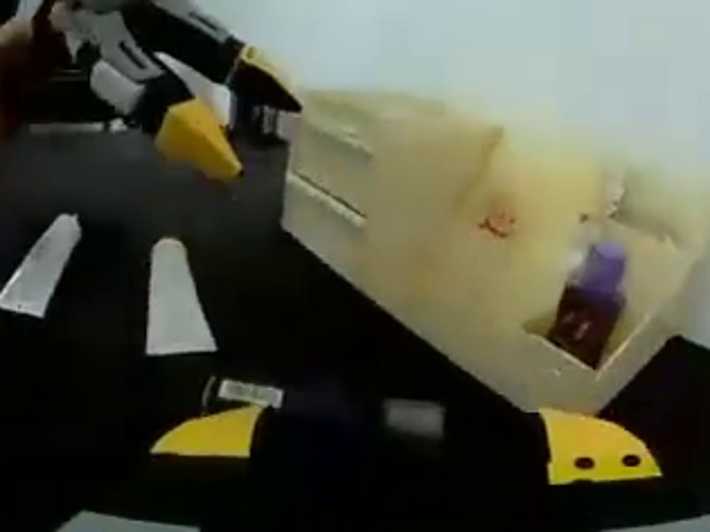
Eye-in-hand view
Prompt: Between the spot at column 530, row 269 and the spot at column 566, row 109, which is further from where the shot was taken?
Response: The spot at column 566, row 109, by depth.

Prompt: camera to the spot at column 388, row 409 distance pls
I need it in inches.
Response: 9.2 inches from the camera.

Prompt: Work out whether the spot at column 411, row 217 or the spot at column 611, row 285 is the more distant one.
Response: That would be the spot at column 411, row 217.

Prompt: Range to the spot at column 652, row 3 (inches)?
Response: 13.1 inches.

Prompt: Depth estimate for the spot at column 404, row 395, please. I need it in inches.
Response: I'd estimate 11.2 inches.

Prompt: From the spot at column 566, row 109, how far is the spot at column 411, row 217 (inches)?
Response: Best guess: 8.3 inches.

